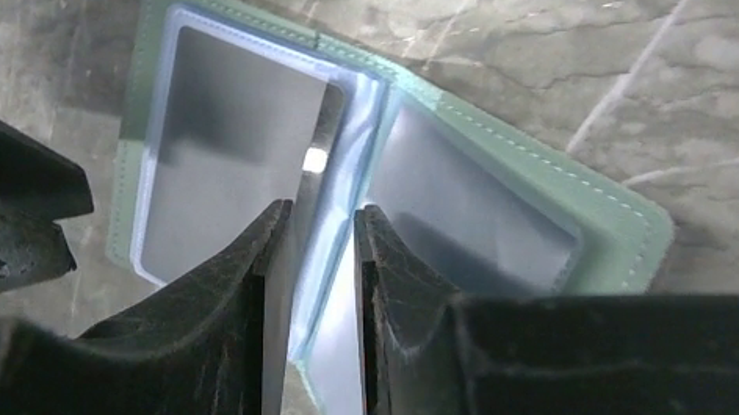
teleop check: sideways distance from claw to the card holder at (603, 216), in centimetres? Use signs: + is right.
6.4
